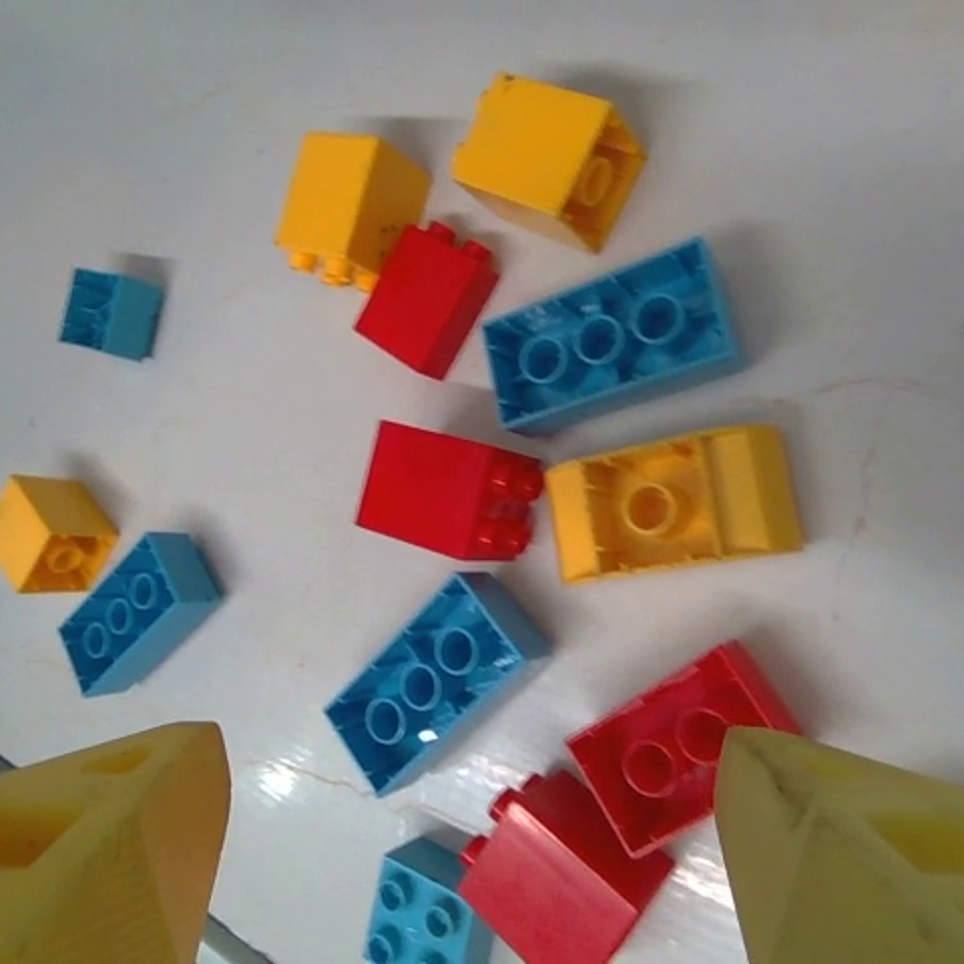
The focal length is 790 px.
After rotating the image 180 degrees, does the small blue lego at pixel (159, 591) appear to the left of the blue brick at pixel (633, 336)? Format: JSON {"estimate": "no"}
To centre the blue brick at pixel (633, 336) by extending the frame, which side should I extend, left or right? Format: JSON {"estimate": "right"}
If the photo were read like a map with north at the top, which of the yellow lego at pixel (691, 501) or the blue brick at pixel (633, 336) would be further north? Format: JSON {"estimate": "the blue brick"}
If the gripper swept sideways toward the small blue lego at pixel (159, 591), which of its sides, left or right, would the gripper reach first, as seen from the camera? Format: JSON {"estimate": "right"}
